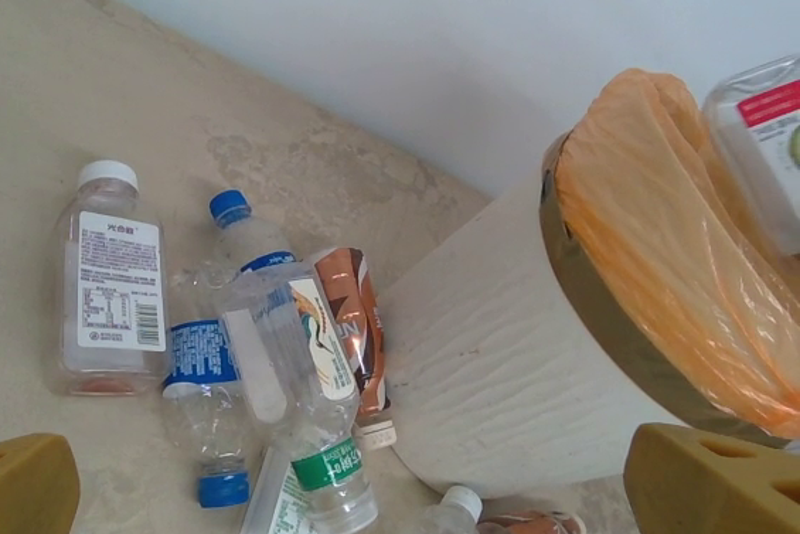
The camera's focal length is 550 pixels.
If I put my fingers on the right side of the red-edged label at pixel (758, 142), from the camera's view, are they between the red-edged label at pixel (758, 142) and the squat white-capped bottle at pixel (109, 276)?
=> No
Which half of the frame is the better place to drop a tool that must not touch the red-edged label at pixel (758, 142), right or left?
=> Left
